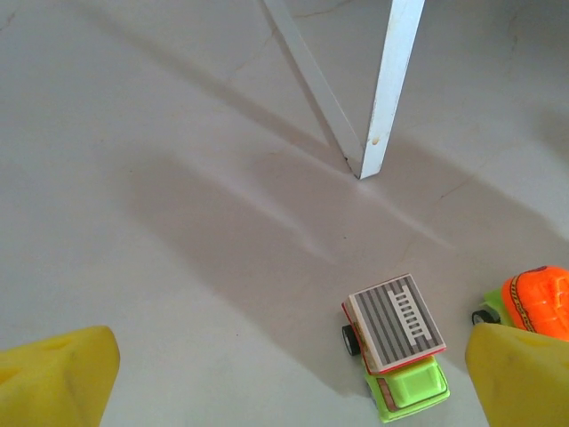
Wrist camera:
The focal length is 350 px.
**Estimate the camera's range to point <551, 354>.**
7.1 cm

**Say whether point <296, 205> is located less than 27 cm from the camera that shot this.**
yes

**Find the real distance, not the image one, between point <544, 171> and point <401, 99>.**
8.8 cm

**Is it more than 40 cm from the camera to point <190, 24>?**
no

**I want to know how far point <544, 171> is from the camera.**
18.9 cm

